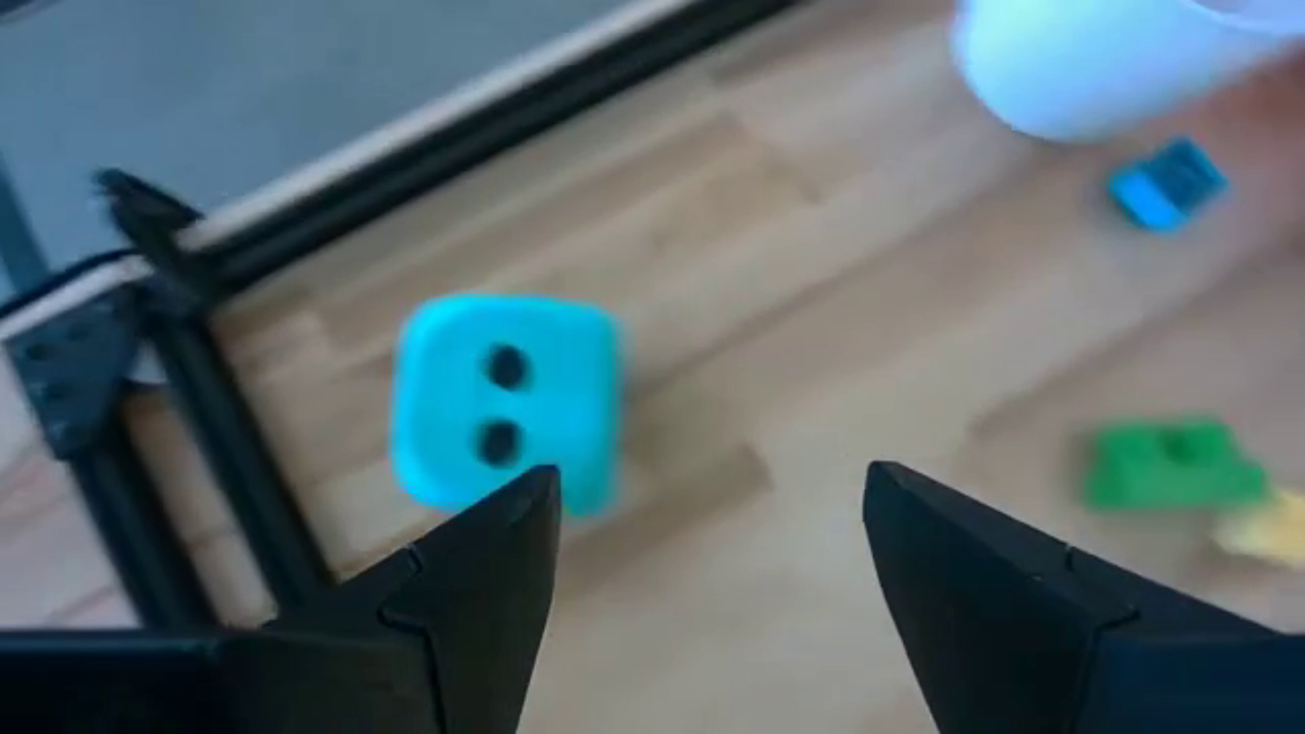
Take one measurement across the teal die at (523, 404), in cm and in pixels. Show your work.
True span ≈ 8.3 cm
Edges: (394, 400), (620, 408)
Apparent span = √((620 − 394)² + (408 − 400)²) = 226 px
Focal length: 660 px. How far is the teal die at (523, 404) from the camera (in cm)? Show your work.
Distance = focal length × true span ÷ apparent span = 660 × 8.3 ÷ 226 = 24.2 cm
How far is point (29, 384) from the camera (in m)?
0.29
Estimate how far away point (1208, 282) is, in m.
0.33
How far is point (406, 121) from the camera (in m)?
0.33
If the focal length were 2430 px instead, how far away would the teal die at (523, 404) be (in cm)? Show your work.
Distance = focal length × true span ÷ apparent span = 2430 × 8.3 ÷ 226 = 89.2 cm
